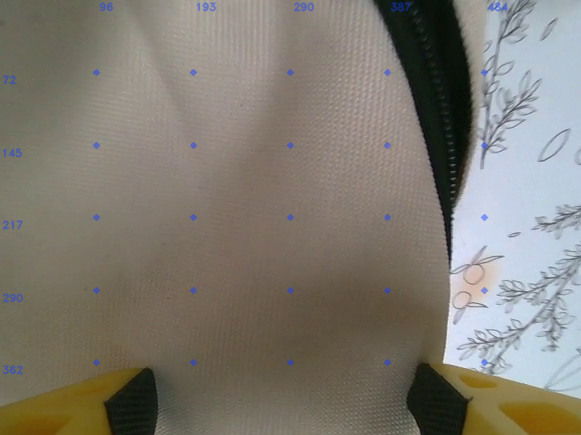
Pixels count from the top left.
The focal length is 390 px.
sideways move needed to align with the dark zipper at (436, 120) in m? 0.035 meters to the right
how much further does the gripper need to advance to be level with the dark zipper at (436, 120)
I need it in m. 0.024 meters
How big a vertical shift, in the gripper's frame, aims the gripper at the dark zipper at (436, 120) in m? 0.058 meters up
